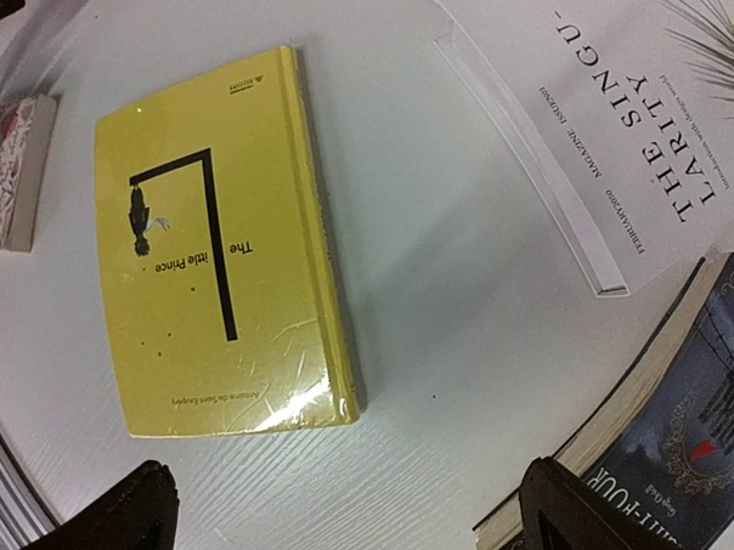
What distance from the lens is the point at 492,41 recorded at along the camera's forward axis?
17.7 cm

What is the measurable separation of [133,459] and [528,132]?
307 mm

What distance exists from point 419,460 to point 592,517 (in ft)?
0.506

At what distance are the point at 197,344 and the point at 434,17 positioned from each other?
9.39 inches

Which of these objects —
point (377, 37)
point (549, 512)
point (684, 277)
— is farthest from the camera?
point (377, 37)

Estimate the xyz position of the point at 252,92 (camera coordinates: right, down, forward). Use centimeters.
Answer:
(-6.5, -10.5, 21.9)

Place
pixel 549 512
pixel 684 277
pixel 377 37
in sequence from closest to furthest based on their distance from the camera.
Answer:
pixel 549 512 → pixel 684 277 → pixel 377 37

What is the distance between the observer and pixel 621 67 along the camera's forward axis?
0.550ft

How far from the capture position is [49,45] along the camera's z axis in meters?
0.269

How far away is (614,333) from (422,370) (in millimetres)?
108

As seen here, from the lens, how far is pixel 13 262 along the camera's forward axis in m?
0.258

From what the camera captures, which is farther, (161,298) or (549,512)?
(161,298)

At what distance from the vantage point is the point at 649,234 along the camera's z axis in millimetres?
162

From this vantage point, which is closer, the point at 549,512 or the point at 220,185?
the point at 549,512

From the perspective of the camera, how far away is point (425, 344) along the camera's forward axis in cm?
21.3

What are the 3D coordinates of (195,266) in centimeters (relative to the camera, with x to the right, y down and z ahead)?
(-9.5, -0.5, 21.8)

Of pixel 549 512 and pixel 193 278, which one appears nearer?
pixel 549 512

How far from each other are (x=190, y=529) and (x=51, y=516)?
154 mm

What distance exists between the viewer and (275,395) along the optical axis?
208 mm

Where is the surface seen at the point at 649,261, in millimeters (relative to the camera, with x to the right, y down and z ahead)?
(129, -6, 162)

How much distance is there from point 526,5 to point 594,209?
112mm

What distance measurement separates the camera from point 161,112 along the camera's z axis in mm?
229

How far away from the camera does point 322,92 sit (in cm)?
22.8
